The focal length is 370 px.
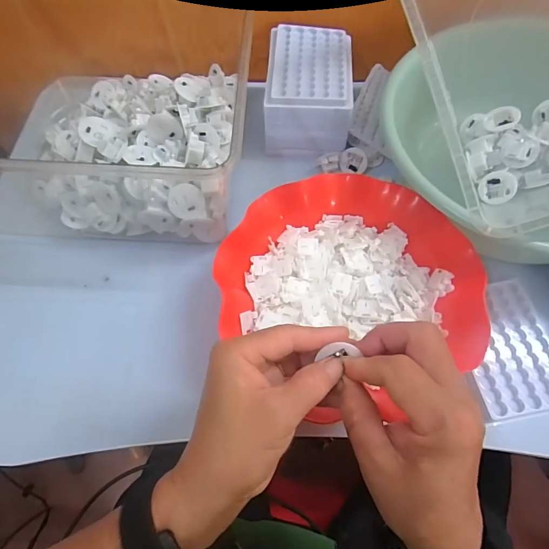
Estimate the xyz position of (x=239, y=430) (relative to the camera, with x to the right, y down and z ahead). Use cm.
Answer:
(-1.8, 8.1, 19.2)

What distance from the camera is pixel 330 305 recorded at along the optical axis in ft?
1.097

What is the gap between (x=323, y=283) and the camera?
0.345 metres

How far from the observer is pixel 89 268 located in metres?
0.388

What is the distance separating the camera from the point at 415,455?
7.24 inches

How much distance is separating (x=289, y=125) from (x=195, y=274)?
204 millimetres

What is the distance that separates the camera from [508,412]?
317mm

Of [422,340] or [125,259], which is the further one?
[125,259]

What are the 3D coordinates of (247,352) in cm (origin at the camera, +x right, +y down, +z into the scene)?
(-1.6, 4.7, 22.0)

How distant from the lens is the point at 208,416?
20.4 cm

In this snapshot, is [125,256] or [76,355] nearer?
[76,355]

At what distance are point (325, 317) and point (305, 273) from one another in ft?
0.153

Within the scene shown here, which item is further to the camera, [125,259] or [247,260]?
[125,259]

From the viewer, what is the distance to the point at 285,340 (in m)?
0.231

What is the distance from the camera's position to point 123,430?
320 millimetres

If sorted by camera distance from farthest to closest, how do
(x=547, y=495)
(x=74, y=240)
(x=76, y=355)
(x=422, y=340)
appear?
(x=547, y=495) → (x=74, y=240) → (x=76, y=355) → (x=422, y=340)

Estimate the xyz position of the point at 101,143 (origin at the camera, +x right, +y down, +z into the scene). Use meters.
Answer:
(-0.170, -0.128, 0.361)

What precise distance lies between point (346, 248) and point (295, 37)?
0.274m

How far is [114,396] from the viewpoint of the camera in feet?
1.096

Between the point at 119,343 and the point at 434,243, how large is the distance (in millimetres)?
318

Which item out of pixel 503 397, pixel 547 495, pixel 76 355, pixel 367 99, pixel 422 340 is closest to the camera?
pixel 422 340

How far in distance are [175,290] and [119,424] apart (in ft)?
0.437

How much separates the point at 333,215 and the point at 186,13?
0.329 metres
